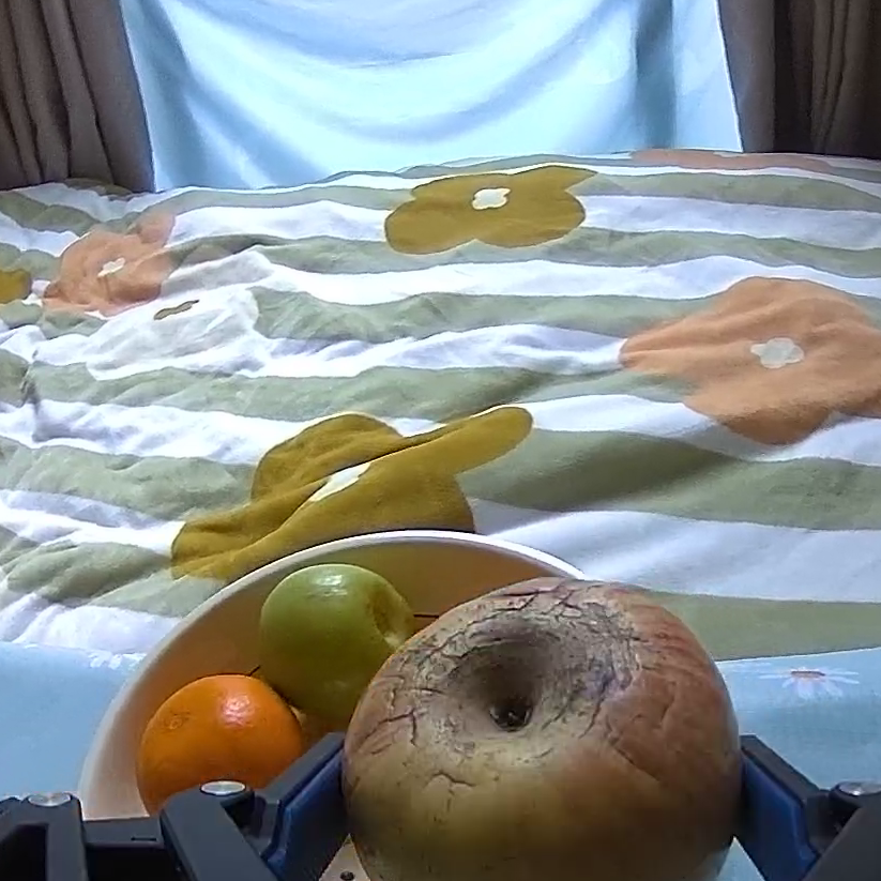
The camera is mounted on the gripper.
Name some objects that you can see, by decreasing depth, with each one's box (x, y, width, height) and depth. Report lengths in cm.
1. green apple: [259, 563, 157, 166], 24.6 cm
2. orange fruit: [136, 673, 170, 141], 22.3 cm

